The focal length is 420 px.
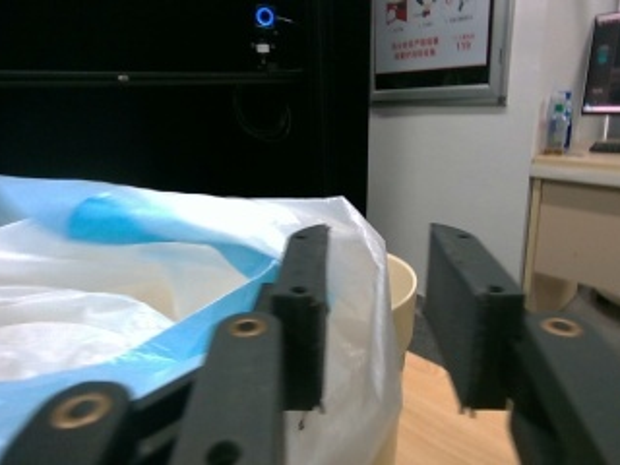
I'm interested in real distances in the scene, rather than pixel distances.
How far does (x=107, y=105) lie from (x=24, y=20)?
0.851 feet

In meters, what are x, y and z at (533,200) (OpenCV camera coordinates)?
(0.766, -0.110, 1.383)

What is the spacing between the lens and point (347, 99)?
1537mm

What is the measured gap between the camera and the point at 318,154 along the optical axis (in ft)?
5.25

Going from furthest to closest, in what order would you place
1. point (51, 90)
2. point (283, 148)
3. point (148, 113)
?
point (283, 148) → point (148, 113) → point (51, 90)

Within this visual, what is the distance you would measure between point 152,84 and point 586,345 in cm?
138.5

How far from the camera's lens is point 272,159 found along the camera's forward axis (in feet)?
5.43

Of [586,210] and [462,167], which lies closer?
[586,210]

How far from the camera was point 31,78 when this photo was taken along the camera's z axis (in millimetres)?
1092

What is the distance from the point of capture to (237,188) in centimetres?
160.3

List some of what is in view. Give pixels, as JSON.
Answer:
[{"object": "bag", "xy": [126, 281]}]

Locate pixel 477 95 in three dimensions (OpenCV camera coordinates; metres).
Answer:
(0.575, -0.469, 1.400)

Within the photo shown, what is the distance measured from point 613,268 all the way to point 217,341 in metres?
1.53

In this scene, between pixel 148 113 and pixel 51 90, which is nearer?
pixel 51 90

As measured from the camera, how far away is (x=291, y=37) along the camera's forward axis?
1.52 meters

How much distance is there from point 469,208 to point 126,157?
3.895ft

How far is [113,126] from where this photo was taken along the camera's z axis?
50.42 inches

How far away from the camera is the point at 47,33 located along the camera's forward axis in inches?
43.97
